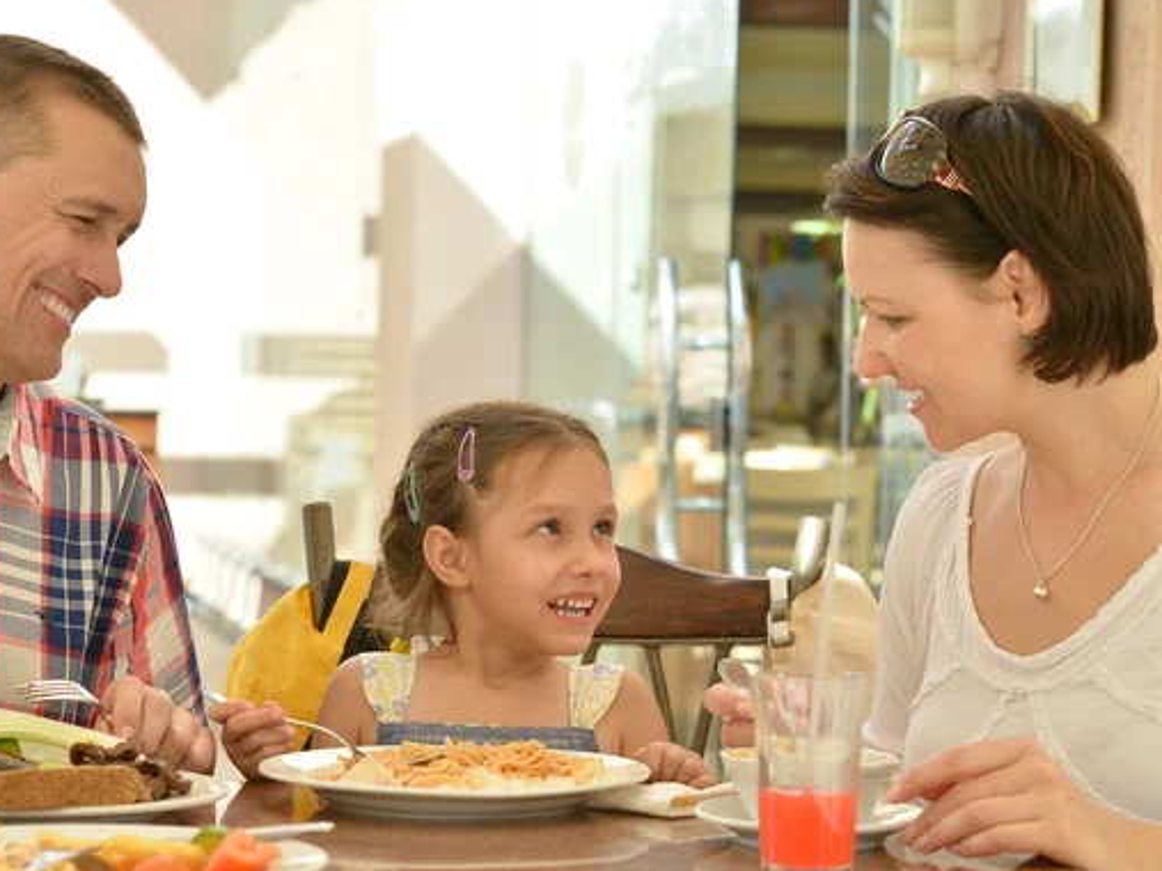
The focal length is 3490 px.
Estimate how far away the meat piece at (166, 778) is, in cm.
222.3
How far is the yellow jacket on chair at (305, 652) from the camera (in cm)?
304.2
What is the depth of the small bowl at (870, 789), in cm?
213.6
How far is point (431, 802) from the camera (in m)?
2.237
